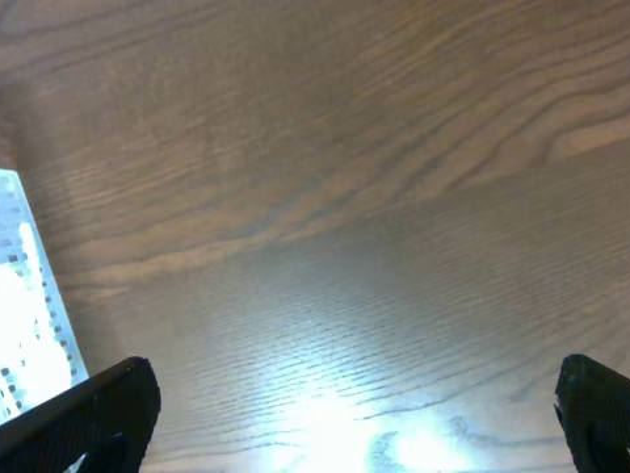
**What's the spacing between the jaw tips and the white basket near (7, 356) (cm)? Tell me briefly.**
Looks like 34.1 centimetres.

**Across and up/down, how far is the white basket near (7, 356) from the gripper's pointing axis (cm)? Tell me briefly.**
It's 25.6 centimetres left and 14.2 centimetres down.

